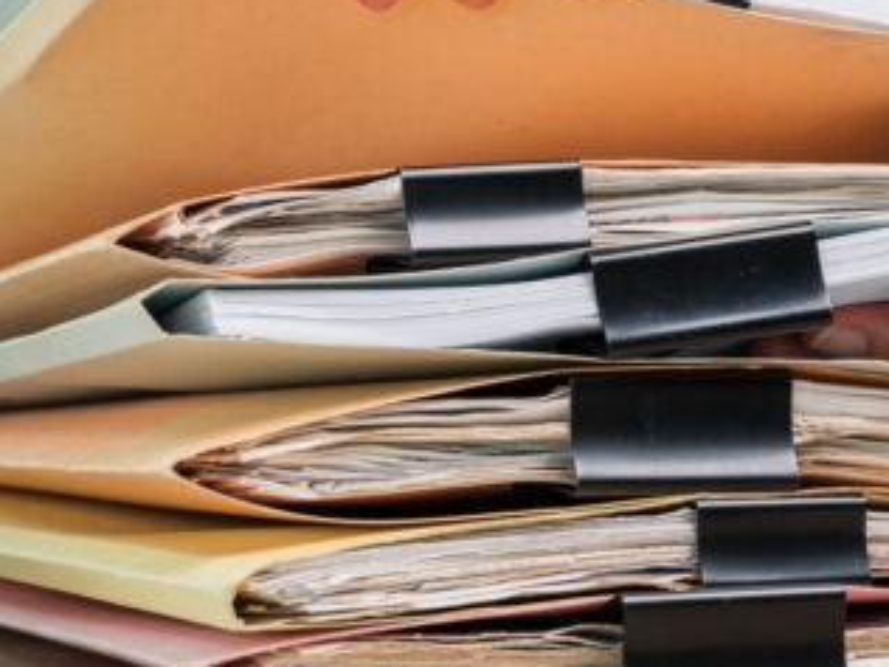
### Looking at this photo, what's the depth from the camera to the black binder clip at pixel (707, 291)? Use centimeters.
Estimated at 78.5 cm.

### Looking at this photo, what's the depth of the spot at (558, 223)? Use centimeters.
Estimated at 78.6 cm.

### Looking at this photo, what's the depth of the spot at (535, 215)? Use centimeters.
Estimated at 78.7 cm.

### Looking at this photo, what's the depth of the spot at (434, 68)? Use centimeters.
Estimated at 80.1 cm.

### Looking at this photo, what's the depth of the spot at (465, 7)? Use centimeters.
Estimated at 79.2 cm.

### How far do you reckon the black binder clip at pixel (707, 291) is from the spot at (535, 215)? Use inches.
Approximately 1.6 in.

